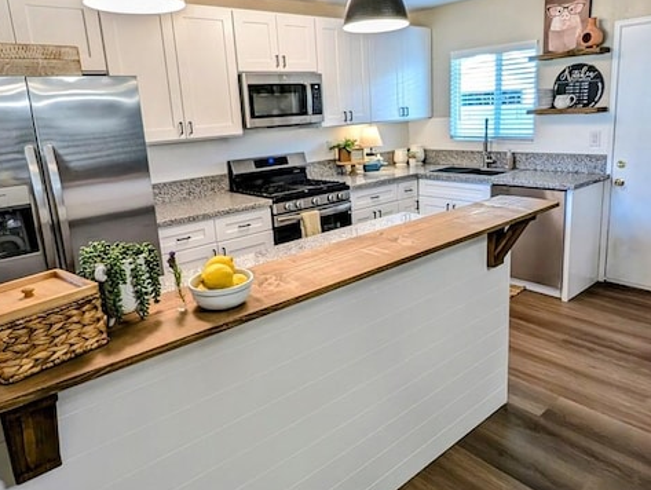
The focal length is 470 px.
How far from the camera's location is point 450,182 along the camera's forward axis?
13.9 feet

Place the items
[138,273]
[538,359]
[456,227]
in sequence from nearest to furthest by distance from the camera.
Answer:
[138,273]
[456,227]
[538,359]

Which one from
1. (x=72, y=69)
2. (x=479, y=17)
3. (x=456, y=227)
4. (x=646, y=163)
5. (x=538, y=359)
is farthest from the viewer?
(x=479, y=17)

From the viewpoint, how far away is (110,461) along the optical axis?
124cm

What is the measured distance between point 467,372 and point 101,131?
2273 mm

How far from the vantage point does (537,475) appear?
2.08 m

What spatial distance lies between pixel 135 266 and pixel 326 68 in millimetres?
3247

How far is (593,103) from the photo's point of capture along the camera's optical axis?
3.71 metres

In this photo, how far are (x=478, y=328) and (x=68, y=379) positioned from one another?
1.84 metres

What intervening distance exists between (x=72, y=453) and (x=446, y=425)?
5.34ft

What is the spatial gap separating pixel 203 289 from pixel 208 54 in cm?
255

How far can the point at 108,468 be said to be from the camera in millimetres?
1238

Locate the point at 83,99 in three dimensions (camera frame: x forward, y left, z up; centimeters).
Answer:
(244, 127, 76)

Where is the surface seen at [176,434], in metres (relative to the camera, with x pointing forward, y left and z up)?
(1.35, 0.41, -0.52)

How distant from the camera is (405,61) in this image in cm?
452

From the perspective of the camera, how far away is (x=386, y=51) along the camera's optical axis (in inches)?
171

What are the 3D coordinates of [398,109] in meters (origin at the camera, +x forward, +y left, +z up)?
(4.59, -0.73, 1.35)

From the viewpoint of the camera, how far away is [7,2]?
2.50 metres

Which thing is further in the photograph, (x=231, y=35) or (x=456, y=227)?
(x=231, y=35)

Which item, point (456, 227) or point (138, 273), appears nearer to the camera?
point (138, 273)

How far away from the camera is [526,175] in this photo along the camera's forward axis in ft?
13.1

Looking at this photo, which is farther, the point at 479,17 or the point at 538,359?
the point at 479,17

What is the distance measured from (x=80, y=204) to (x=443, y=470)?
2251mm
